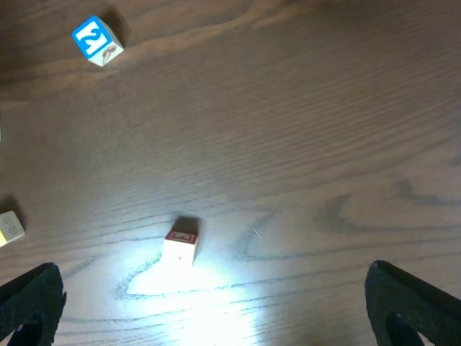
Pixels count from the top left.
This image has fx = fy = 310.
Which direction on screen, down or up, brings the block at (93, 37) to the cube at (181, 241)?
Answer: down
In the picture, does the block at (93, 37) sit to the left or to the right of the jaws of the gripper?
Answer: left
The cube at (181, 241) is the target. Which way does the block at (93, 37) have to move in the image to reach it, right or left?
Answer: right
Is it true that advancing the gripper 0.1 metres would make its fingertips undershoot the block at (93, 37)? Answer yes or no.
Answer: Yes
